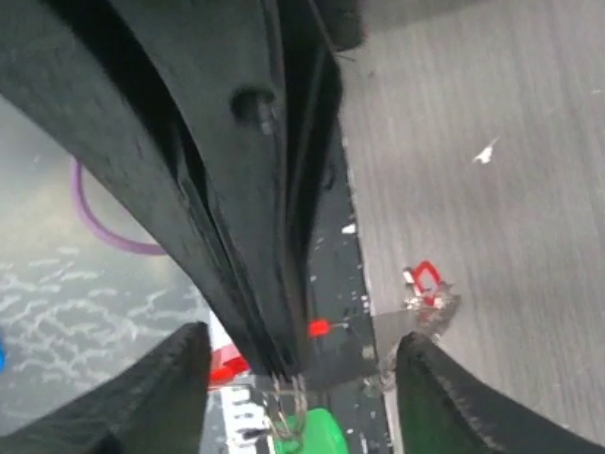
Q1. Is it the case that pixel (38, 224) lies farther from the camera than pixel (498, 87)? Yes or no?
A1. Yes.

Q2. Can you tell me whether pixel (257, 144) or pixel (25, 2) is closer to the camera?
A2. Pixel (25, 2).

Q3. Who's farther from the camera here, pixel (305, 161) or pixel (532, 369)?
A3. Pixel (532, 369).

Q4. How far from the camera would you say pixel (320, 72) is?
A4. 15.2cm.

